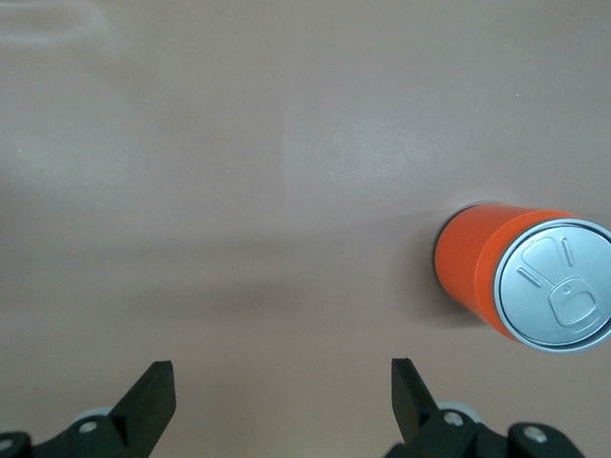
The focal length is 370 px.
From the end effector fingertips to the can it is 15 inches.
